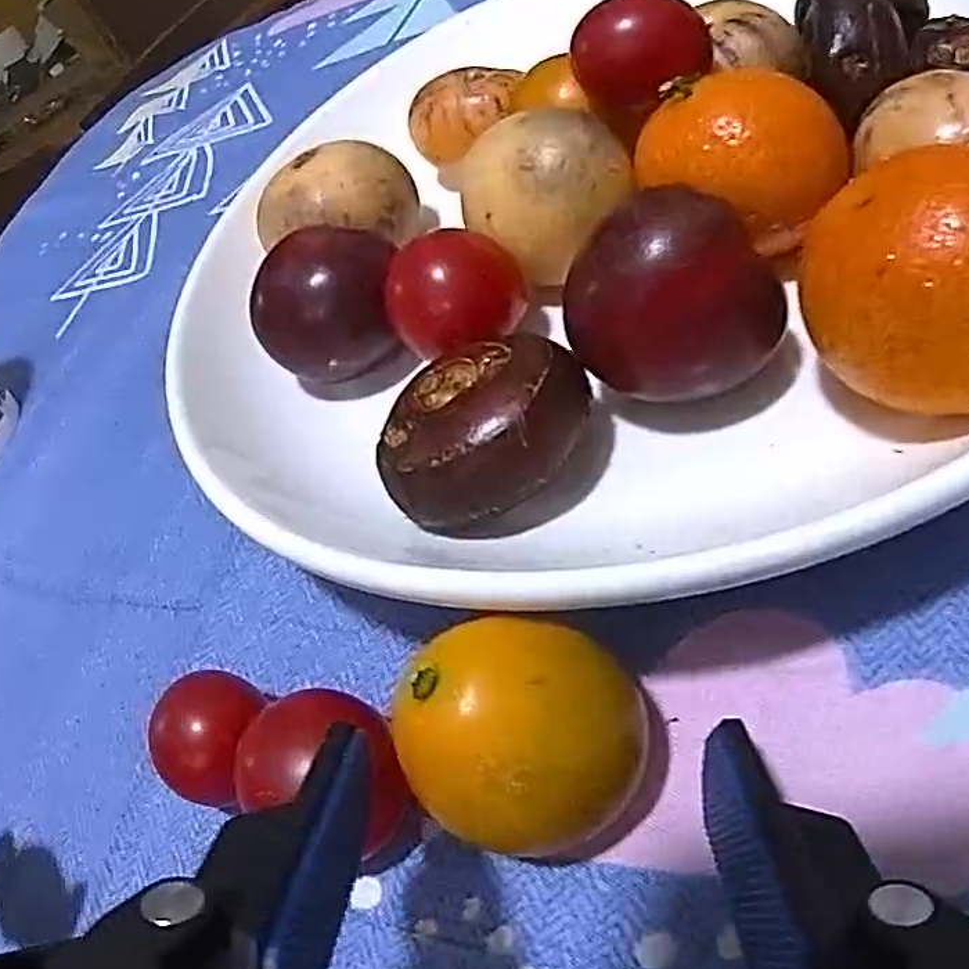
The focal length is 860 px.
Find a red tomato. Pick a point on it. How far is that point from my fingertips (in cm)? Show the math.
Where the fingertips would meet: pixel (548, 762), depth ≈ 12.9 cm
Red tomato: pixel (454, 284), depth ≈ 16.9 cm
Forward = object depth − fingertip depth = 16.9 − 12.9 = 4.0 cm
Right of the fingertips ≈ -1.9 cm
Down from the fingertips ≈ -8.6 cm
Distance = √(forward² + right² + down²) = √(4.0² + (-1.9)² + (-8.6)²) = 9.7 cm
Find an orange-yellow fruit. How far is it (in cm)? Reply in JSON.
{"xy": [932, 272], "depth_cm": 11.3}
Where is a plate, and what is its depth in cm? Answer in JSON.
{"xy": [770, 478], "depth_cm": 14.9}
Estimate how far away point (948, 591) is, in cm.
13.2
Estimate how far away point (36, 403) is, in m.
0.301
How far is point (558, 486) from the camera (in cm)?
16.3
